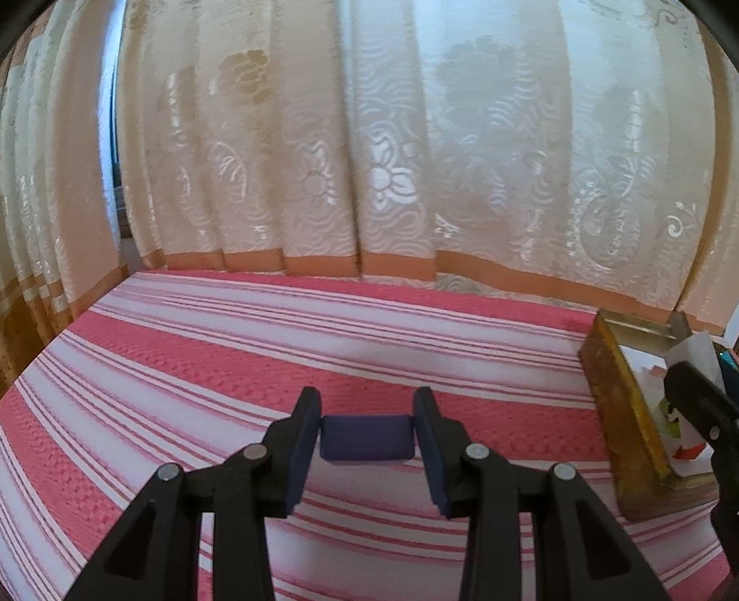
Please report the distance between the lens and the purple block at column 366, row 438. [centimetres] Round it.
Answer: Roughly 10 cm.
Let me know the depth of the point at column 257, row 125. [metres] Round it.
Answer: I'd say 0.28 m.
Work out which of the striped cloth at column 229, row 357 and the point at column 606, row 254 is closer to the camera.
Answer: The striped cloth at column 229, row 357 is closer to the camera.
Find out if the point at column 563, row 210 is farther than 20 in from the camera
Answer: No
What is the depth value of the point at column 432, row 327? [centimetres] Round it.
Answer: Close to 29 cm.
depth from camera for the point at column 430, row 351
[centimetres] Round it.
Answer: Approximately 26 cm.
